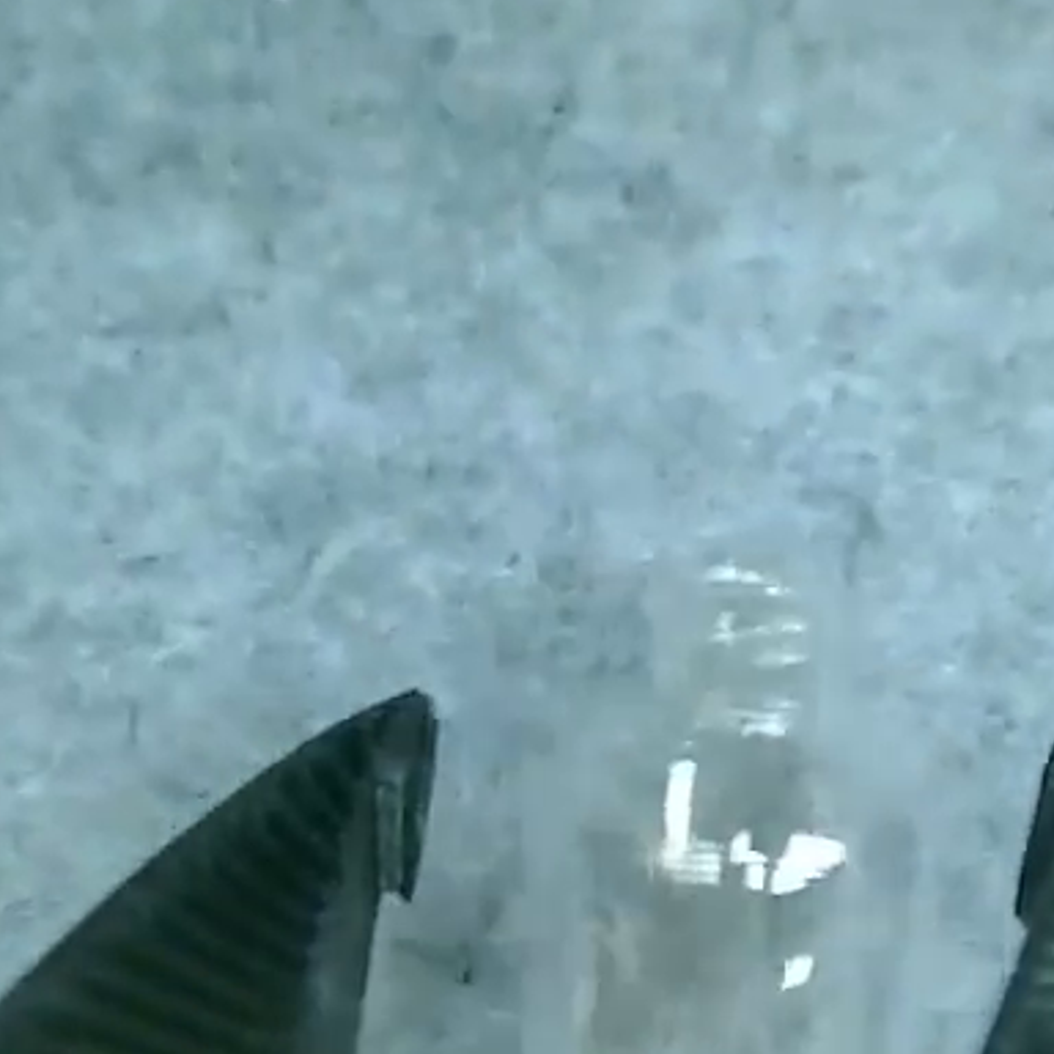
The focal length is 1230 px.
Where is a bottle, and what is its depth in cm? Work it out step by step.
Location: (731, 904)
Edge pixels: (533, 856), (918, 856)
Size in pixels = 918 - 533 = 385 px
True size ~ 4.6 cm
Distance = focal length * true size / size in pixels = 1230 * 4.6 / 385 = 14.7 cm
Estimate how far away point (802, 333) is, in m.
0.130
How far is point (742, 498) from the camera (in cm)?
13.5
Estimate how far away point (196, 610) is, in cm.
13.9
